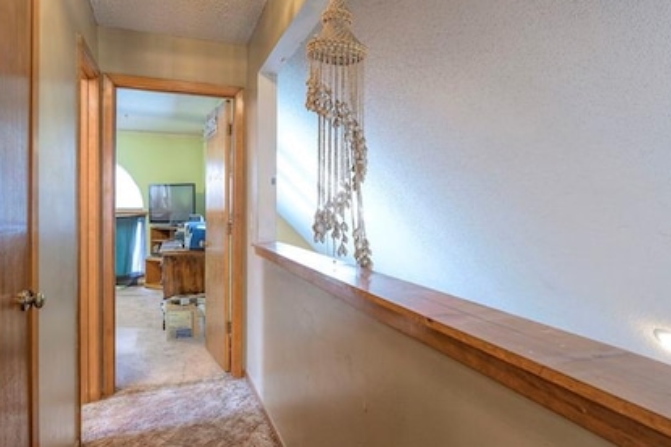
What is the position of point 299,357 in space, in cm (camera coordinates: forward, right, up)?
(198, -13, -55)

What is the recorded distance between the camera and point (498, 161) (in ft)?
6.84

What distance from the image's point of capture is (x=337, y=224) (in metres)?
1.58

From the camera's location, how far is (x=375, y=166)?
3002 millimetres

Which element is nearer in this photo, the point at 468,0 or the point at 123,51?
the point at 468,0

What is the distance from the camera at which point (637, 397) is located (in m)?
0.51

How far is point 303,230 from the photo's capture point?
17.6ft

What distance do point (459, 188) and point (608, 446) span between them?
1990mm

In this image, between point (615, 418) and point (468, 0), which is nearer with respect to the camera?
point (615, 418)

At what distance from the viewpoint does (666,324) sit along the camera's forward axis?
228 centimetres

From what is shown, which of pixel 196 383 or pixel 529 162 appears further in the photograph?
pixel 196 383

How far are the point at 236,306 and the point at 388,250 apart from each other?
129 centimetres

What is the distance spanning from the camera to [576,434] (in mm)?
615

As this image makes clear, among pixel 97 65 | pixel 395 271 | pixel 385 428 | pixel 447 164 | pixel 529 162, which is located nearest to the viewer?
pixel 385 428

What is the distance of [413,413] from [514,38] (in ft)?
4.36

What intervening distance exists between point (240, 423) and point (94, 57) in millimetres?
2223

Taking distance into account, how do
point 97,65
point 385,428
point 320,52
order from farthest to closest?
point 97,65 → point 320,52 → point 385,428

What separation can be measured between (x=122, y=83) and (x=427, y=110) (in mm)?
1940

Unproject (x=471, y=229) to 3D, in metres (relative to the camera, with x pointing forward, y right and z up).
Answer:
(2.66, 0.83, -0.03)

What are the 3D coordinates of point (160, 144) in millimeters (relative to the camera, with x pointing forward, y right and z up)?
(7269, -2570, 1201)

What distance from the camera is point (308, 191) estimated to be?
4.42m

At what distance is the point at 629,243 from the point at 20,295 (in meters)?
2.36

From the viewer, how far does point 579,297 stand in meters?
2.50
